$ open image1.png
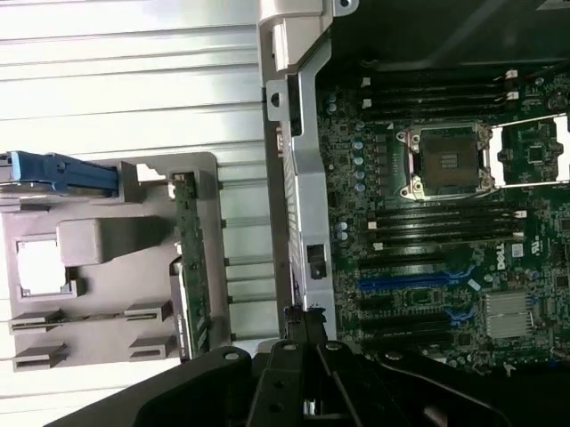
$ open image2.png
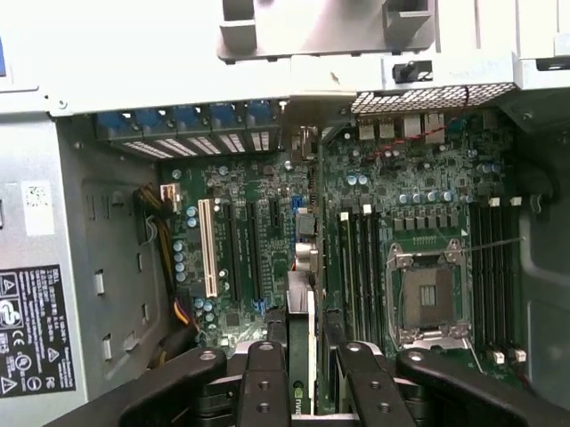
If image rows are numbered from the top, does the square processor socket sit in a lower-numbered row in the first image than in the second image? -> Yes
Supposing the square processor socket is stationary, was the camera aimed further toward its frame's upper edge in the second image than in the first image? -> Yes
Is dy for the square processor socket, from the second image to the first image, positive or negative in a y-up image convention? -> Positive
